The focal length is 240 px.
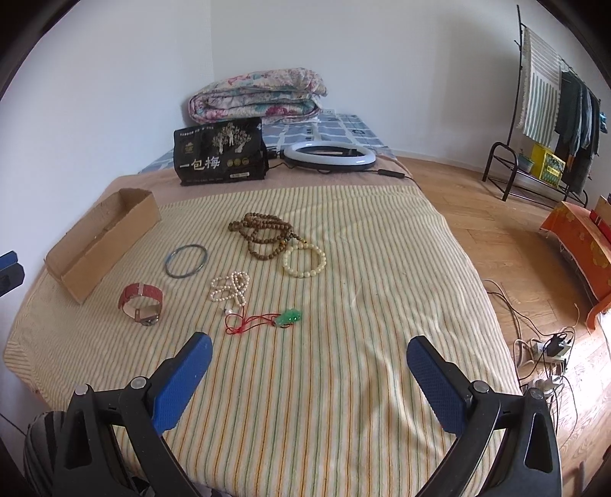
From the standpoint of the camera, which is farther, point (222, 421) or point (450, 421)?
point (222, 421)

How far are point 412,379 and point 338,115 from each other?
1.585 metres

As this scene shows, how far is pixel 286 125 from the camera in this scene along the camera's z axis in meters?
1.047

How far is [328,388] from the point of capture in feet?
0.648

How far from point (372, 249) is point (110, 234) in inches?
16.98

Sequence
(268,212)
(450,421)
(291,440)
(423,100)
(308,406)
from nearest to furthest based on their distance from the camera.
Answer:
(450,421)
(291,440)
(308,406)
(268,212)
(423,100)

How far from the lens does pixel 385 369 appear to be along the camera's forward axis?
0.206m

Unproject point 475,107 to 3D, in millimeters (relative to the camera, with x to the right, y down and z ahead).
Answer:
(1339, -1267, 1188)

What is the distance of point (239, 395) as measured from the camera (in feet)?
0.629

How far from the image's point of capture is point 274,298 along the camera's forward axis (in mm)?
276

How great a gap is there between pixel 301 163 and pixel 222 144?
0.198 metres

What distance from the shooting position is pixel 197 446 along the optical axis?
0.150 m

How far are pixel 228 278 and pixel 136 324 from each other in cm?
14.4

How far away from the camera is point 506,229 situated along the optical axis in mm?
954

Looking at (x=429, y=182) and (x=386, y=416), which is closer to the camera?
(x=386, y=416)

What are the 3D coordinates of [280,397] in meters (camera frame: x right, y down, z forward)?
(-0.025, 0.121, 0.192)

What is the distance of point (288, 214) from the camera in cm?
39.3

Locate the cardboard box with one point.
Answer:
(103, 245)
